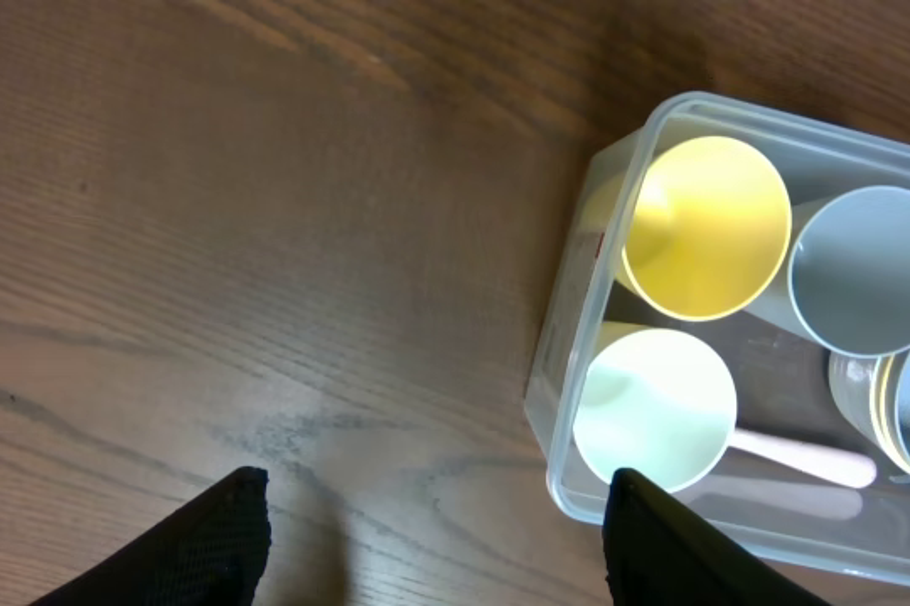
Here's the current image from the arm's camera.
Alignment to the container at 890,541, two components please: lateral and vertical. right 25.7 cm / down 17.9 cm
